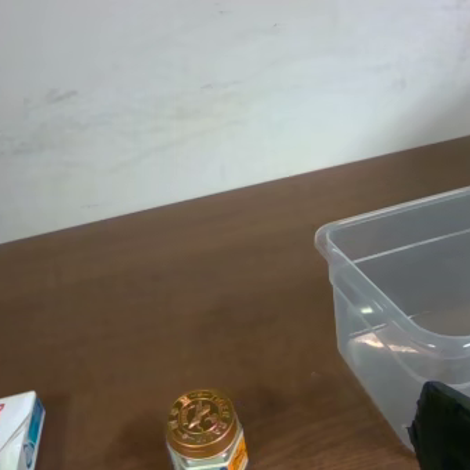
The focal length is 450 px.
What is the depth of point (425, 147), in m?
0.660
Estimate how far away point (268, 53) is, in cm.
56.9
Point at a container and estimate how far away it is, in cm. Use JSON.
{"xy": [205, 430], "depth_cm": 23.6}
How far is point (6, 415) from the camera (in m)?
0.295
